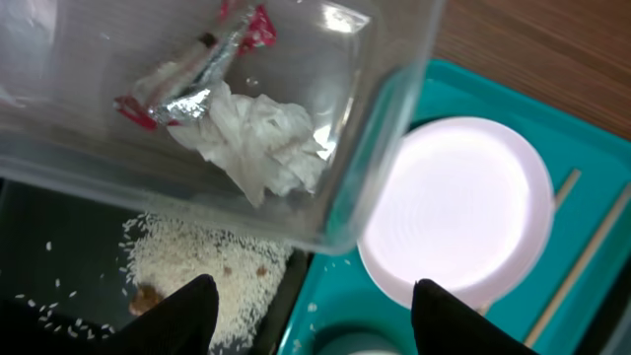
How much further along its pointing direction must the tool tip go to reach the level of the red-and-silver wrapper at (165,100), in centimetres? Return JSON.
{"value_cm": 14.3}

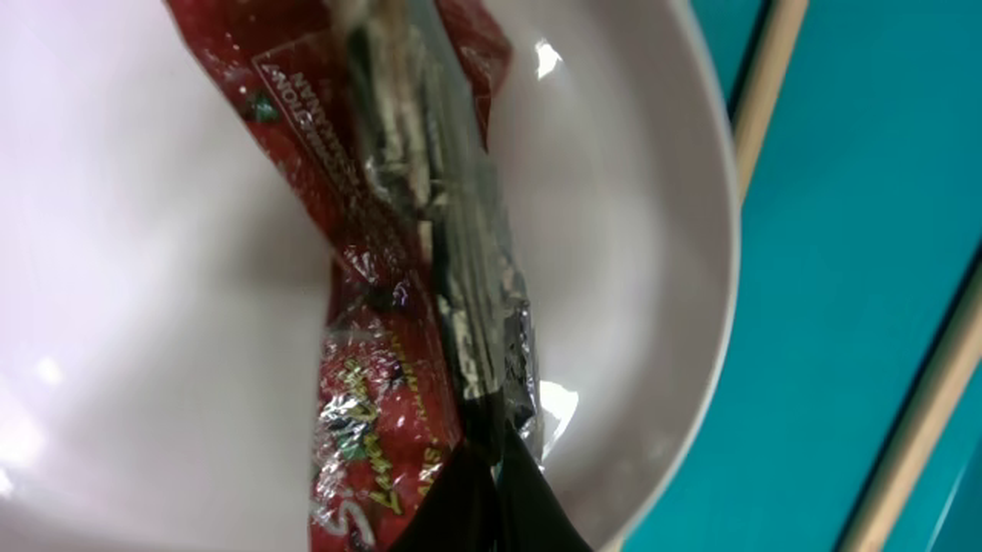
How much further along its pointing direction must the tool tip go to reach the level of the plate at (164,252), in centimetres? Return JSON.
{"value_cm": 2.3}

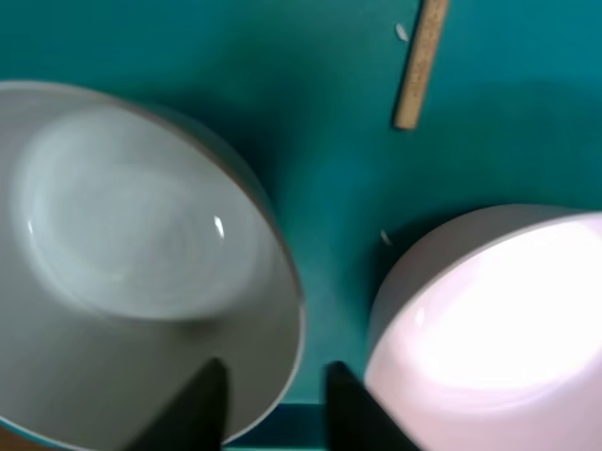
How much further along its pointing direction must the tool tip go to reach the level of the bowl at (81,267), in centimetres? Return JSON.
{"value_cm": 6.6}

